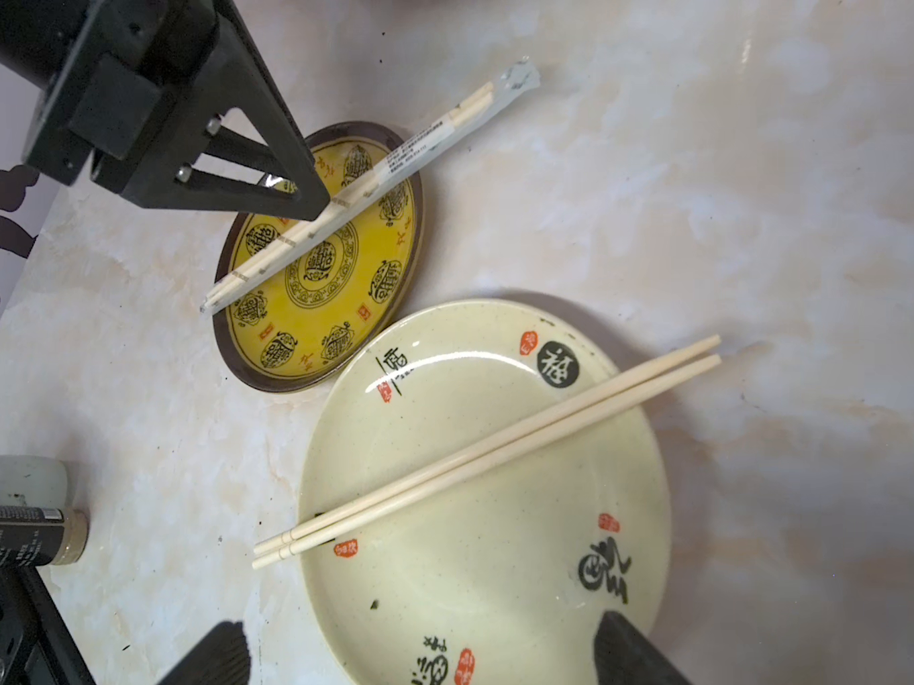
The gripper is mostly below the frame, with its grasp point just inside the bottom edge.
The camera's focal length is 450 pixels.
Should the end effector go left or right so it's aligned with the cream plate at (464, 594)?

right

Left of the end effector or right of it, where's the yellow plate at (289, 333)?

left

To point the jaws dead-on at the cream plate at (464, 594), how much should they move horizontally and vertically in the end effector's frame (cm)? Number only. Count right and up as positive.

1.6, -5.7

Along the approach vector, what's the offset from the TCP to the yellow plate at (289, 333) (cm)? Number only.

18.3

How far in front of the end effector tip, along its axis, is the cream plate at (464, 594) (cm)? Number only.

6.0

